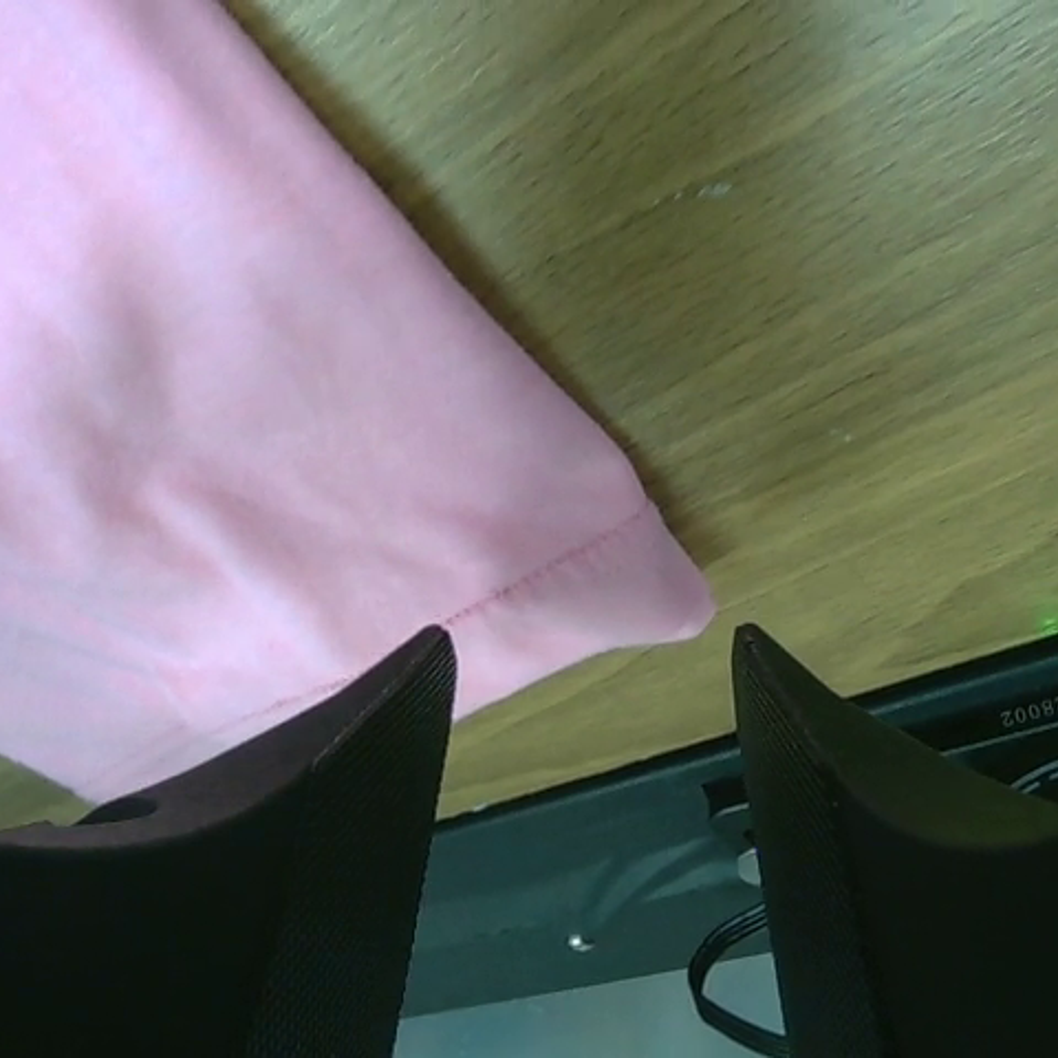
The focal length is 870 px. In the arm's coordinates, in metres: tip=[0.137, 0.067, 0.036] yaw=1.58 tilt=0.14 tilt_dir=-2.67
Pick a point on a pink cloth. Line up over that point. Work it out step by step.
Pink cloth: at (232, 446)
Where the gripper would land: (596, 569)
Offset right in the picture ≈ -0.067 m
Offset up in the picture ≈ 0.022 m
Picture right, in the arm's axes = (cos(yaw), sin(yaw)) = (cos(1.58), sin(1.58)) = (-0.009, 1.000)
Picture up, in the arm's axes = (-sin(yaw), cos(yaw)) = (-1.000, -0.009)
Move = offset right × picture right + offset up × picture up = -0.067 × (-0.009, 1.000) + 0.022 × (-1.000, -0.009) = (-0.021, -0.067) m
New position = tip + move = (0.137, 0.067) + (-0.021, -0.067) = (0.116, 0.000) m
Length of the move = √((-0.021)² + (-0.067)²) = 0.070 m
Lined up to begin with (within 0.02 m)? 0.070 ≥ 0.02, so no
